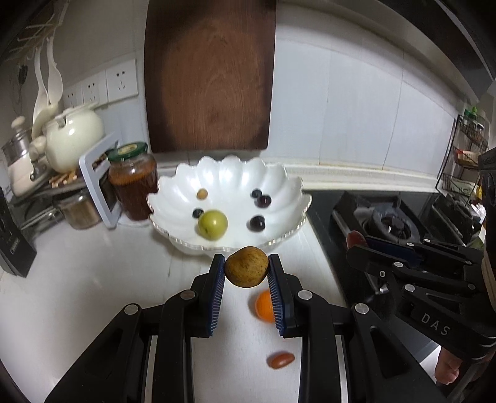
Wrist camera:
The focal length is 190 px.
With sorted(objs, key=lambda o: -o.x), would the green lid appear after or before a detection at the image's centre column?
after
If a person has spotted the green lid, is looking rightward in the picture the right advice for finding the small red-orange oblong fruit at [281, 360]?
yes
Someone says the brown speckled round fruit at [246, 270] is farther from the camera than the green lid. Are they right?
no
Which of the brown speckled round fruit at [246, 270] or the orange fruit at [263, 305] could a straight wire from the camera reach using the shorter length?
the brown speckled round fruit
